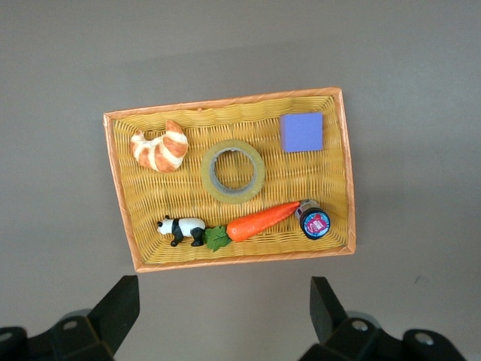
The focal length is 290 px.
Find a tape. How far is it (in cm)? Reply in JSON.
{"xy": [207, 173], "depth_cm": 49.8}
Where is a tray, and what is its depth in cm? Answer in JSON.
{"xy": [240, 259], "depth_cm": 50.7}
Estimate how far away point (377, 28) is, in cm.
50.6
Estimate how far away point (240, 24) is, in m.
0.510
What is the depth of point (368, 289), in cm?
58.4
